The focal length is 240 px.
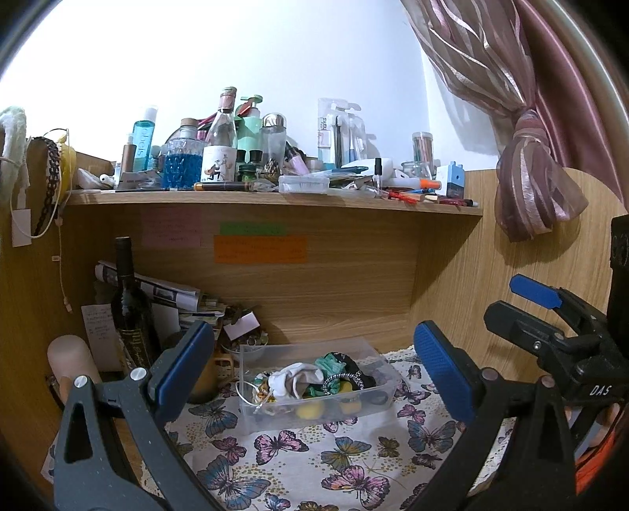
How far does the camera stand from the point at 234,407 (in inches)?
13.31

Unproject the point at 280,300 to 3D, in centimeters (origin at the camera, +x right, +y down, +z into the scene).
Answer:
(-7.9, 10.8, 55.7)

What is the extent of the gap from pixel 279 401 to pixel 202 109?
1.944 feet

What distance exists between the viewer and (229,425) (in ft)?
0.974

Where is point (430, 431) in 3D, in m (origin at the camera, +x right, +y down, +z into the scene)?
(0.189, 0.289, 0.280)

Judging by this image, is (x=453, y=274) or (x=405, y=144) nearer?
(x=453, y=274)

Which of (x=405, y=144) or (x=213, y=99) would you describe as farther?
(x=405, y=144)

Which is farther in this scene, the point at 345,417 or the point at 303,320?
the point at 303,320

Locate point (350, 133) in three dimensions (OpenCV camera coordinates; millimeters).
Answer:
(81, -267, 484)

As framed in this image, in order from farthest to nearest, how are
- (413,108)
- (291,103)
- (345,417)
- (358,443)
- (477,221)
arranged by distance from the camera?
(413,108) → (291,103) → (477,221) → (345,417) → (358,443)

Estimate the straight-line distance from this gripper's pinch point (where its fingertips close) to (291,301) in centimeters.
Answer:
44.5

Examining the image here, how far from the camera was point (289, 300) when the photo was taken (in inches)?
22.15

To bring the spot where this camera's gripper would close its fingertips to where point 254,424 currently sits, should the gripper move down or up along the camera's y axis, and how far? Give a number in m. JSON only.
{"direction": "down", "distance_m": 0.219}

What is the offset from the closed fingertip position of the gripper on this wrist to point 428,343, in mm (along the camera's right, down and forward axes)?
(52, 5, -36)

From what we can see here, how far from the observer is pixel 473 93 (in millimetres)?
309

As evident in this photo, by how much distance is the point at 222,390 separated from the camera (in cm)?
37.2

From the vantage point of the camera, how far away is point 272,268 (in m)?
0.537

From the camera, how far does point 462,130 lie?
472mm

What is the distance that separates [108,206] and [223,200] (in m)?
0.363

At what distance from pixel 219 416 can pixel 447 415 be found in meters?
0.386

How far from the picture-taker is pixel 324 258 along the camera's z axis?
567 mm

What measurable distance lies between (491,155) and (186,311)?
705 mm

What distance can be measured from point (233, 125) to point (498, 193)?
42.9cm

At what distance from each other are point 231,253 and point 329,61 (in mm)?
549

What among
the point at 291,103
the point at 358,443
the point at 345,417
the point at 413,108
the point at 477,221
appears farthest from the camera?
the point at 413,108

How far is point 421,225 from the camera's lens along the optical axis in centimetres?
61.0

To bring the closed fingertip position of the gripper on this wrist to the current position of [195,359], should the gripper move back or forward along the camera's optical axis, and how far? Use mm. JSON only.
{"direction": "back", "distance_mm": 48}
